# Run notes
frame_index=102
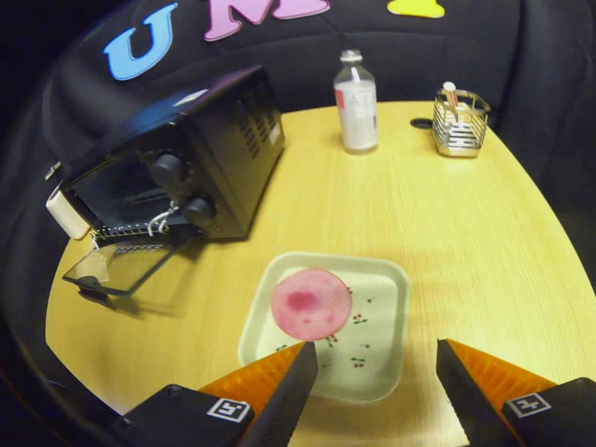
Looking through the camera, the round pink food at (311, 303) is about 238 mm away.
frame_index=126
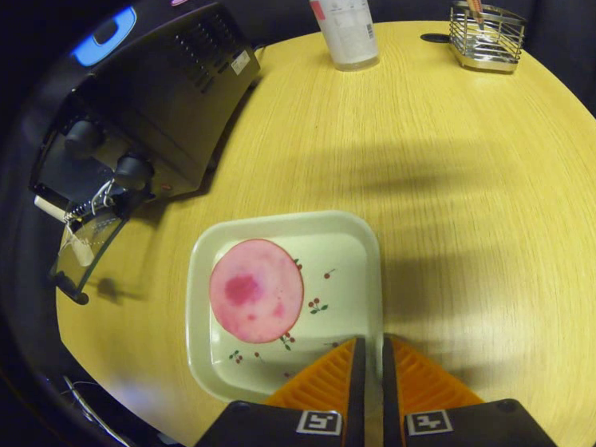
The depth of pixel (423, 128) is 185 mm.
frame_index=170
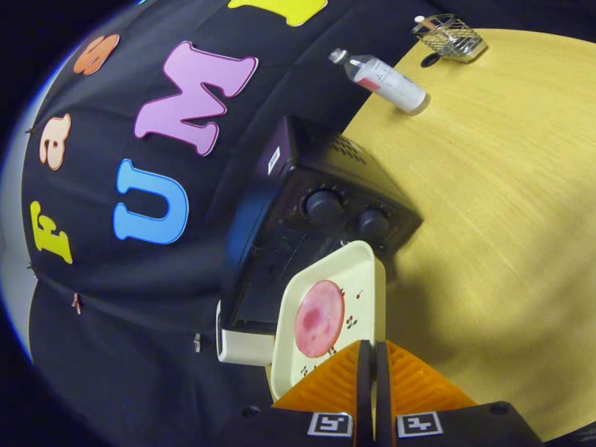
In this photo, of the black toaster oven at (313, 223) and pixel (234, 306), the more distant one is pixel (234, 306).
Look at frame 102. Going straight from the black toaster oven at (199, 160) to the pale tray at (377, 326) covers 249 mm.
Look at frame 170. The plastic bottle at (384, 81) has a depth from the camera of 341 mm.
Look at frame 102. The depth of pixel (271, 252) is 311 mm.
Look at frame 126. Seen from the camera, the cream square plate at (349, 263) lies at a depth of 164 mm.
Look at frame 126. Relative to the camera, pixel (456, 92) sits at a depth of 189 mm.
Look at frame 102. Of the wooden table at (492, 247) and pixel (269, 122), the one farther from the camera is pixel (269, 122).
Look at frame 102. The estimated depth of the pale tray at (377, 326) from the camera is 211 mm.
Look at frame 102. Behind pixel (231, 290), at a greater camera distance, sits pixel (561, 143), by 140 mm.
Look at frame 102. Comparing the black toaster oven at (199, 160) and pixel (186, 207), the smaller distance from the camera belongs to the black toaster oven at (199, 160).
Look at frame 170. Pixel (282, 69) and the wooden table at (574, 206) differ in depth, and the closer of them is the wooden table at (574, 206).
